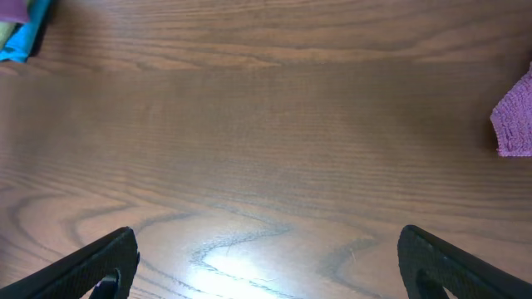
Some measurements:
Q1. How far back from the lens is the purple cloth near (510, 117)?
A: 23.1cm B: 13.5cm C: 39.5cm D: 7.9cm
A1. A: 23.1cm

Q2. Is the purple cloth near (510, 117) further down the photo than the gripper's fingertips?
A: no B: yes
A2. A: no

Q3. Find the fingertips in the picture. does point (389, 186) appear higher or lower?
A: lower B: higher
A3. B: higher

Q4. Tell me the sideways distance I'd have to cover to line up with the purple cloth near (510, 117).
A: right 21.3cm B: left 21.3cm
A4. A: right 21.3cm

